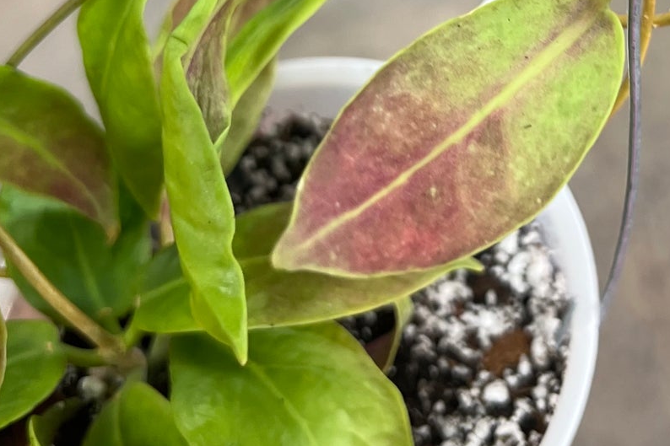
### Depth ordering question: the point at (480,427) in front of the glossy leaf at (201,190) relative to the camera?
No

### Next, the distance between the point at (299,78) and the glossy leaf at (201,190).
13.4 centimeters

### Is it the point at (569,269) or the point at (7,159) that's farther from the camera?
The point at (569,269)

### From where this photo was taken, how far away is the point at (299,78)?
36.5 centimeters

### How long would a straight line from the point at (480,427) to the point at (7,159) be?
10.5 centimeters

